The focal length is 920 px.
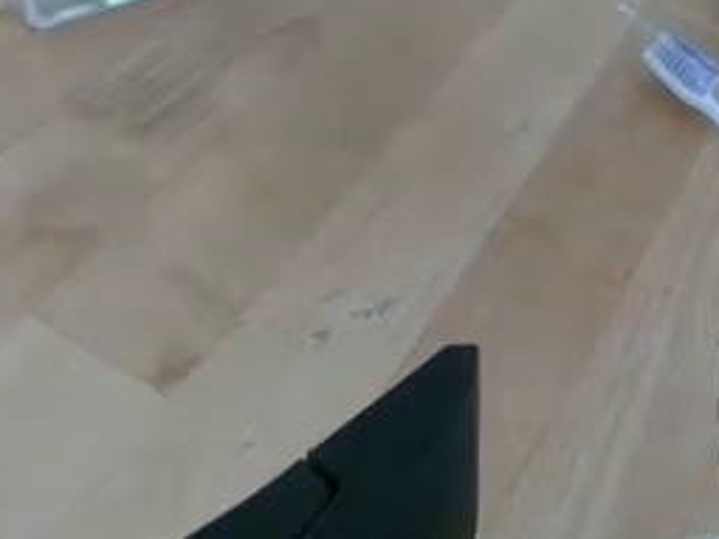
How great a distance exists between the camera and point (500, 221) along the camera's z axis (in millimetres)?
298

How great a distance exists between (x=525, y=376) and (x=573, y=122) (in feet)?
0.350

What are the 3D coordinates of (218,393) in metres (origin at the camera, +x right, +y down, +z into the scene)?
(-0.037, 0.033, 0.259)

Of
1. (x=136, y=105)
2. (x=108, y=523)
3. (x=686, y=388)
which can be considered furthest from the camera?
(x=136, y=105)

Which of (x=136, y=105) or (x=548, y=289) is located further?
(x=136, y=105)

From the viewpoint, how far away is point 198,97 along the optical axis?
318mm

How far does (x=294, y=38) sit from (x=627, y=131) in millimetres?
126

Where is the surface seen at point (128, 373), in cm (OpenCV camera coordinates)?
(-6.0, 2.8, 26.1)

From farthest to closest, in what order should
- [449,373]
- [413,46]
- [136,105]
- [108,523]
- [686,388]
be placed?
[413,46]
[136,105]
[686,388]
[108,523]
[449,373]

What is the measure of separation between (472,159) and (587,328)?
0.073 metres

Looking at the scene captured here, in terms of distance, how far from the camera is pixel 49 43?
326mm

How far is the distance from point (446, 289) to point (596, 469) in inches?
2.76

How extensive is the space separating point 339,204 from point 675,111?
136 millimetres

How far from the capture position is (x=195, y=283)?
278mm

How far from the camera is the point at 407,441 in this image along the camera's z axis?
0.080m

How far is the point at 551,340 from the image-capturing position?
0.901 ft

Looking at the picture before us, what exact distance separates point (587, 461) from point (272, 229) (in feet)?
0.386

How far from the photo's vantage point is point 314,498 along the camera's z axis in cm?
7.0

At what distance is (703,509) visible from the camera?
0.248 meters

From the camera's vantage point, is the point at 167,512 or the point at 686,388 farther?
the point at 686,388

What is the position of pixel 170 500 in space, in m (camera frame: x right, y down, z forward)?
(-0.046, 0.057, 0.243)

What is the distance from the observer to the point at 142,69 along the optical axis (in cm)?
32.2
